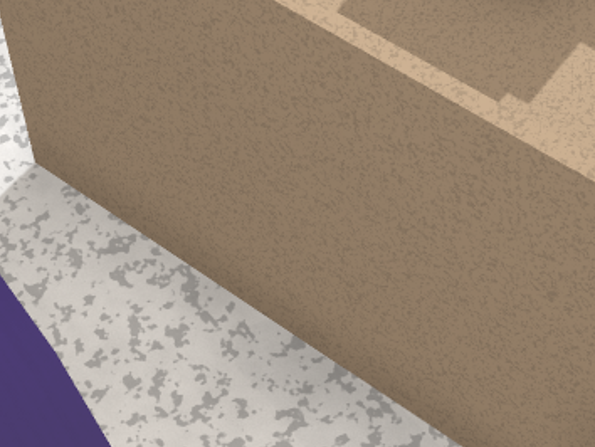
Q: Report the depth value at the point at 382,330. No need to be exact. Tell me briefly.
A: It's 764 millimetres away.
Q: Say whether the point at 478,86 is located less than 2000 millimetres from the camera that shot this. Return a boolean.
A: True
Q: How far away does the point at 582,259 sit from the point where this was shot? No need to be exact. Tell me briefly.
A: I'd say 630 millimetres.
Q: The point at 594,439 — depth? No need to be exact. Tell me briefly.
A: Close to 708 millimetres.
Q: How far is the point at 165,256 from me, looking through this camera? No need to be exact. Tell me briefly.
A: About 853 millimetres.
